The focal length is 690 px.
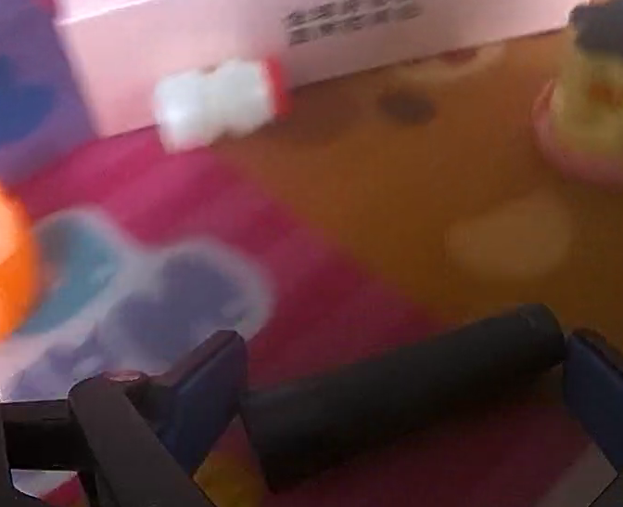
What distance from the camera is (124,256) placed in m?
0.206

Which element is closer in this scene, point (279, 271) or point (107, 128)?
point (279, 271)

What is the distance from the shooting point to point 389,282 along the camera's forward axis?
186 millimetres

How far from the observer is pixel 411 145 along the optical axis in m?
0.221

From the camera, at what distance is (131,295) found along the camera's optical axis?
19.6 centimetres

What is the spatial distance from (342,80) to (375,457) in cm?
14.7

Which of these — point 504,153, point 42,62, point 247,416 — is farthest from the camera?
point 42,62

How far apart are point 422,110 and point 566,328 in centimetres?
9.9

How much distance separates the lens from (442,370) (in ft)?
0.479

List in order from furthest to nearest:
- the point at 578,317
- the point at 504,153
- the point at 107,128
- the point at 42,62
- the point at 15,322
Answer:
1. the point at 42,62
2. the point at 107,128
3. the point at 504,153
4. the point at 15,322
5. the point at 578,317

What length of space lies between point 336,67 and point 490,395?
14.1 centimetres

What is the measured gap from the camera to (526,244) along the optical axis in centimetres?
18.6

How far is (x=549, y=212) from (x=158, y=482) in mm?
150

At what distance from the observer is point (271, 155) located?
228 mm

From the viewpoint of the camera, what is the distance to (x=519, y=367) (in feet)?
0.484

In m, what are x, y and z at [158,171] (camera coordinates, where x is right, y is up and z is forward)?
(-0.052, 0.027, 0.231)

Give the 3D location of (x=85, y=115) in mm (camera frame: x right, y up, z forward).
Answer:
(-91, 52, 261)

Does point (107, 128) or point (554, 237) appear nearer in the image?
point (554, 237)

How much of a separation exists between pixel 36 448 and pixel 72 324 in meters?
0.100

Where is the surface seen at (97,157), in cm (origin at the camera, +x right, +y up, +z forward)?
(-7.8, 3.3, 24.1)

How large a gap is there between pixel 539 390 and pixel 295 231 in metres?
0.085

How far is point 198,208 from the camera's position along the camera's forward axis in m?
0.216

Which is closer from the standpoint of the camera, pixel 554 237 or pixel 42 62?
pixel 554 237
